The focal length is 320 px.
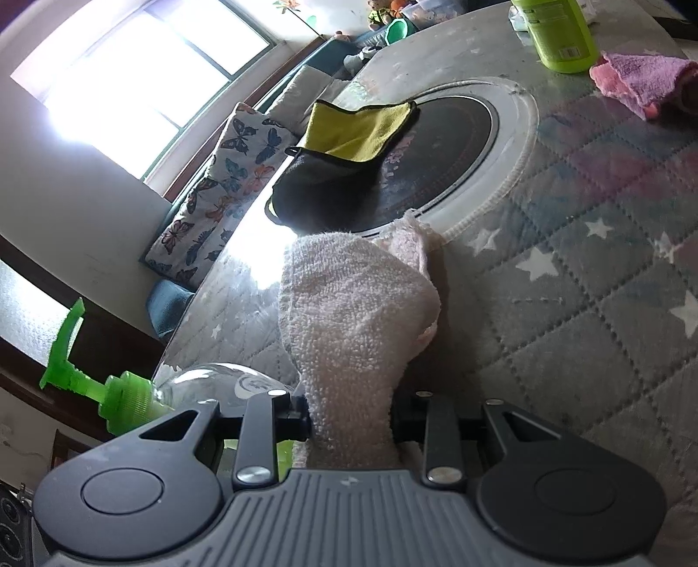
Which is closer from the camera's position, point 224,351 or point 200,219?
point 224,351

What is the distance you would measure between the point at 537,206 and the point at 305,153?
273 mm

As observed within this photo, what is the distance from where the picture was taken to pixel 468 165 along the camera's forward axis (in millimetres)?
244

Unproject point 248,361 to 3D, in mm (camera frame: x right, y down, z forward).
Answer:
(-98, 57, 302)

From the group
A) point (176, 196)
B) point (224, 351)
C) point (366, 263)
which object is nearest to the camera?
point (366, 263)

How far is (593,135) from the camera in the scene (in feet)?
0.540

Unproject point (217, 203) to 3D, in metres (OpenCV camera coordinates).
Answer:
(-0.729, -0.552, 1.638)

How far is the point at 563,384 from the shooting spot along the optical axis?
12.2cm

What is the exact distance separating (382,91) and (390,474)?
1.914 feet

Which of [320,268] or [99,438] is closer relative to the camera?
[320,268]

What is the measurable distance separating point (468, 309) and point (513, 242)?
0.170ft

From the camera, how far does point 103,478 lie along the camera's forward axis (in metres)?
0.045

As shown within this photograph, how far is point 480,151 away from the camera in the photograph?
0.243 metres

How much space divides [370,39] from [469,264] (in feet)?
8.684

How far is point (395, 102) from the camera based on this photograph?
16.27 inches

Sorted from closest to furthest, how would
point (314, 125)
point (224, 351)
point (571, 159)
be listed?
point (571, 159) < point (224, 351) < point (314, 125)

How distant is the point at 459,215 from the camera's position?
22.1cm

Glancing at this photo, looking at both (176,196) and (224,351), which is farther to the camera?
(176,196)

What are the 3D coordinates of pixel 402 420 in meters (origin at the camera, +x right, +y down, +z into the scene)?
(0.016, 0.035, 0.090)

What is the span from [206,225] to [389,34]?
181.1 centimetres

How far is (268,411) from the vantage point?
0.271 ft

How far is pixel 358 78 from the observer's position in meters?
0.646

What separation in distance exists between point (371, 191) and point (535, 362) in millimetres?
248
